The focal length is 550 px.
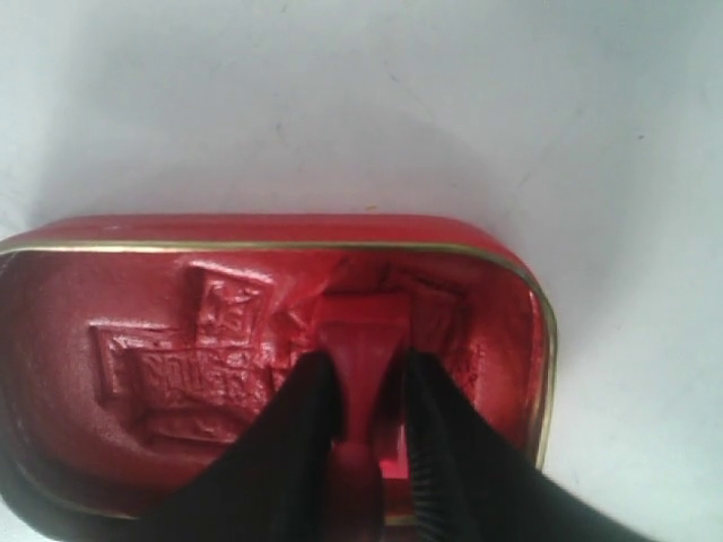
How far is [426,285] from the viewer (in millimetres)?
131

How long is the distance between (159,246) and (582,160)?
0.094 meters

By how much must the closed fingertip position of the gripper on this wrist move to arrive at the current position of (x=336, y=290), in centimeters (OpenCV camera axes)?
(-0.7, -2.1, 1.2)

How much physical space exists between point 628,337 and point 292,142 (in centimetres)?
9.7

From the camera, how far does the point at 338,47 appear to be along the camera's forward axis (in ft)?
0.393

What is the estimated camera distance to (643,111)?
0.401ft

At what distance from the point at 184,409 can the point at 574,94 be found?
0.121 m

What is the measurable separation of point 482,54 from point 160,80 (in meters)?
0.070

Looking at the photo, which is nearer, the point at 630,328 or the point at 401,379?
the point at 401,379

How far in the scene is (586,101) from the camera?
122mm

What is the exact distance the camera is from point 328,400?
0.313 ft

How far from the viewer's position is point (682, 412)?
5.88 inches

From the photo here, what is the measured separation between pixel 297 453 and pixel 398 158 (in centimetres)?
7.2

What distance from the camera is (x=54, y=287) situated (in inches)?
5.24

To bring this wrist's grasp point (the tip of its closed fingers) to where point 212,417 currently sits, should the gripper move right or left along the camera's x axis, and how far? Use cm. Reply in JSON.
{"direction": "left", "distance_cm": 4.0}

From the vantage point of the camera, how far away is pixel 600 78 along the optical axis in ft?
0.394

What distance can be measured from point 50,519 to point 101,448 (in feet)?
0.068

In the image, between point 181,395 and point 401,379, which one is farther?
point 181,395

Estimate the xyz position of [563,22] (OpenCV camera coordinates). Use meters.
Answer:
(0.042, -0.047, 0.117)

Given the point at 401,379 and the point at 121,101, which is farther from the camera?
the point at 121,101

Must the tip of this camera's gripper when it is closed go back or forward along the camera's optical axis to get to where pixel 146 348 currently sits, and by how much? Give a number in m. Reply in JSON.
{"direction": "forward", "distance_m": 0.020}

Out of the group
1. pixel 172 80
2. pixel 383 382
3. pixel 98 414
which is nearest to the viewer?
pixel 383 382

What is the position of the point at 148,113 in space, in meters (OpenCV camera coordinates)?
(-0.048, -0.030, 0.126)

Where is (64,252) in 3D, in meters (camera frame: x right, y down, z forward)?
(-0.068, 0.001, 0.130)

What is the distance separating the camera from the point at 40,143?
0.129 meters

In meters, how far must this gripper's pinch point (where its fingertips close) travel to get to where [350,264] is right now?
0.029

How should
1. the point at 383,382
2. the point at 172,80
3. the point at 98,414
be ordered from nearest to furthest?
the point at 383,382
the point at 172,80
the point at 98,414
